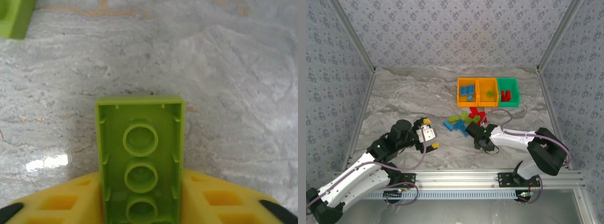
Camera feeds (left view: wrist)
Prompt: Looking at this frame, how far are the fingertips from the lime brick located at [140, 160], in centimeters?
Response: My estimate: 1.7 centimeters.

